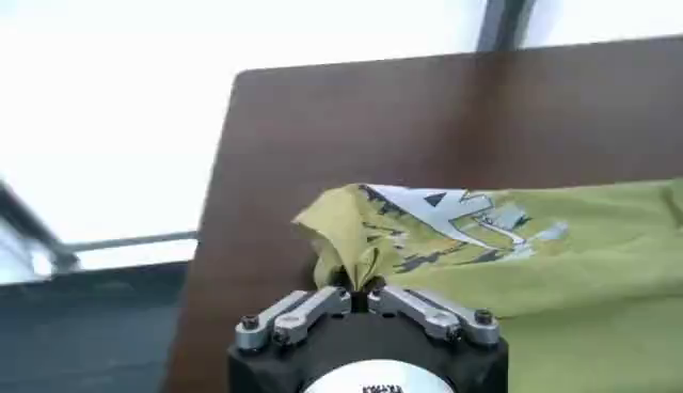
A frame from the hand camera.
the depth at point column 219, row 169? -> Approximately 401 millimetres.
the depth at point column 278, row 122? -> Approximately 468 millimetres.
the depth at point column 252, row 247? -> Approximately 329 millimetres.
